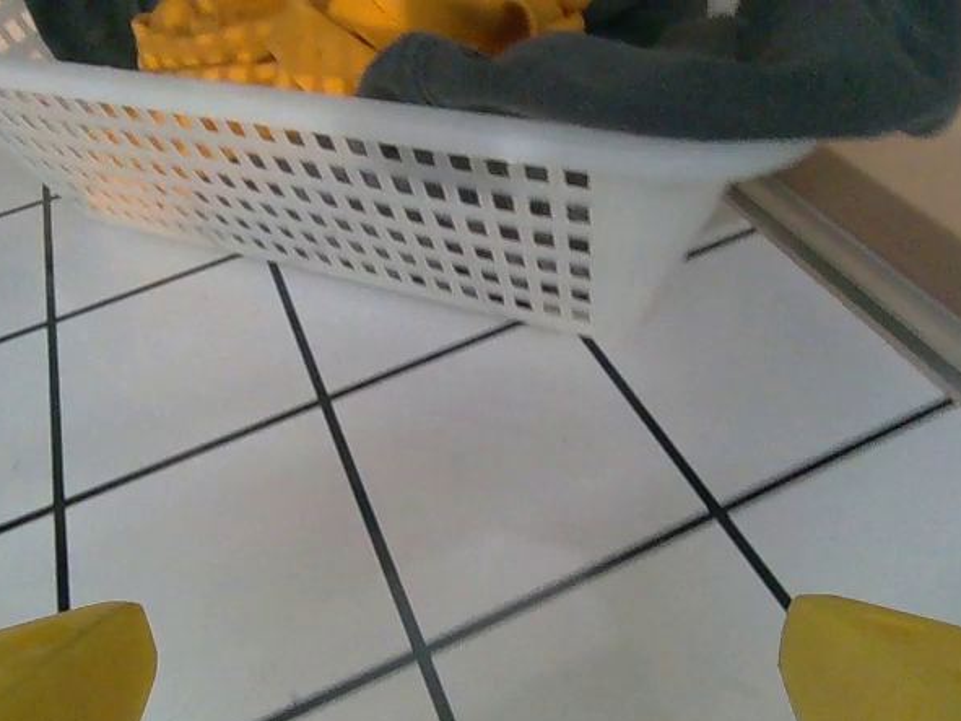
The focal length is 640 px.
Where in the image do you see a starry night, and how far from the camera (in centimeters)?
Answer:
Can't see any starry night.
Where in the image can you see the basket?
Answer:
(420,179)
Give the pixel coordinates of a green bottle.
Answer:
Not in this picture.
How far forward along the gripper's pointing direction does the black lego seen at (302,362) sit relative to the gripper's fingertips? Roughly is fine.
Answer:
Not in view.
